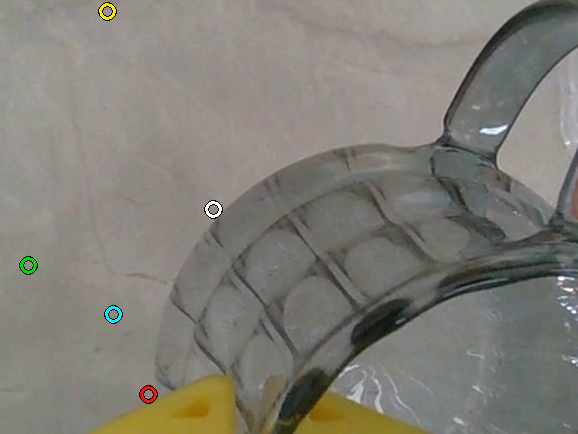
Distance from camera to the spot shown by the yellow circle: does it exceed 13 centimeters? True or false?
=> true
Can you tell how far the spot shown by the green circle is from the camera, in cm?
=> 21.3 centimeters
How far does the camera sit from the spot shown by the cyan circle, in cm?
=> 22.7 centimeters
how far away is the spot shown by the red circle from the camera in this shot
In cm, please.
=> 23.3 centimeters
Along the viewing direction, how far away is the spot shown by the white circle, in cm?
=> 24.3 centimeters
